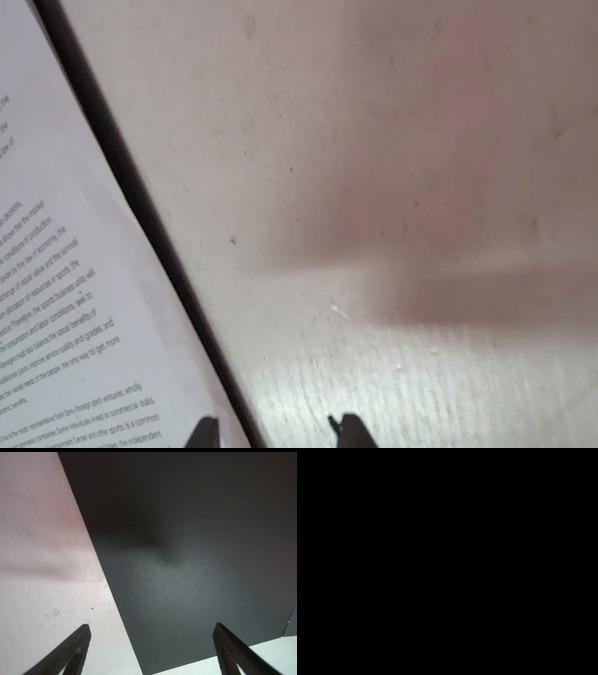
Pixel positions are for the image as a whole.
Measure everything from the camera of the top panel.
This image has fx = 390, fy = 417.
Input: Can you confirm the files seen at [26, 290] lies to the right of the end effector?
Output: no
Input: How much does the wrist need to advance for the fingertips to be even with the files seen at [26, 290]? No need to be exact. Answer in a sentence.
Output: Moving straight along its axis, the tool tip reaches the level of the files seen at [26, 290] after 0.08 meters.
